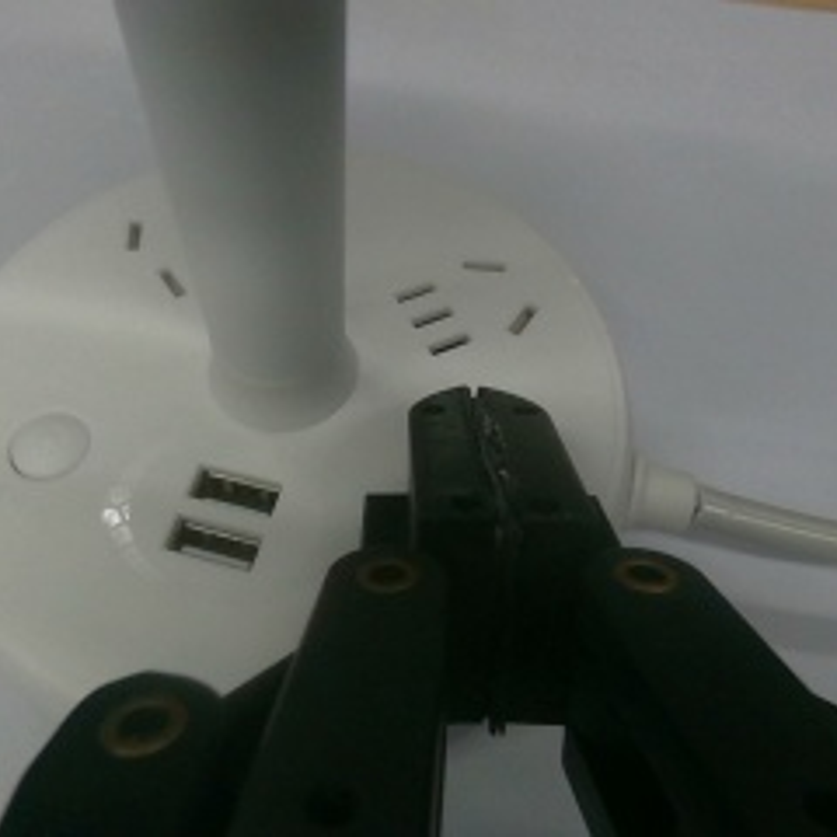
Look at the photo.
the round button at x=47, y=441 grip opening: 0.5 inches
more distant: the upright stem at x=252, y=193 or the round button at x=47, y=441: the round button
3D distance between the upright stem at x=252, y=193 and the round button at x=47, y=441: 2.3 inches
